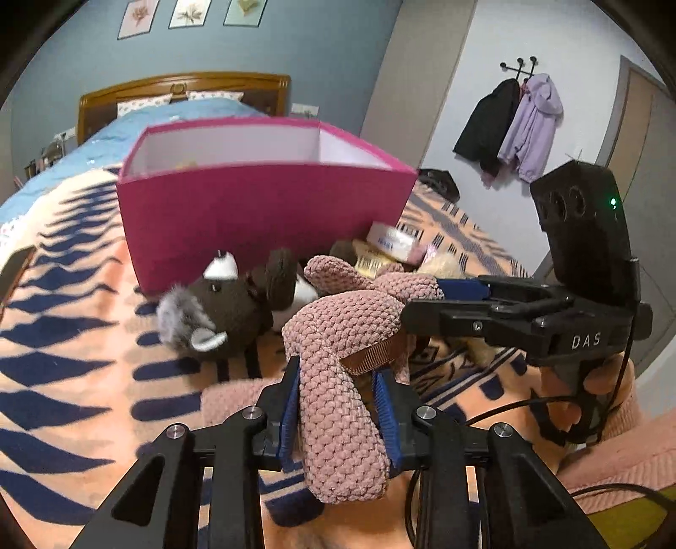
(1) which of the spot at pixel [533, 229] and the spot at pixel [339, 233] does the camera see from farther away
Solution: The spot at pixel [533, 229].
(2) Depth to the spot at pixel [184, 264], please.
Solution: 19.0 cm.
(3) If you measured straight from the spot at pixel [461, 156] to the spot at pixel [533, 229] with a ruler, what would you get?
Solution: 69.0 cm.
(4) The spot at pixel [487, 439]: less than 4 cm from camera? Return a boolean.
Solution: False
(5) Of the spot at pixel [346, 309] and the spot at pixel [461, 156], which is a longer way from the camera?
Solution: The spot at pixel [461, 156].
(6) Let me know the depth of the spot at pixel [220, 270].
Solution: 15.1 cm.
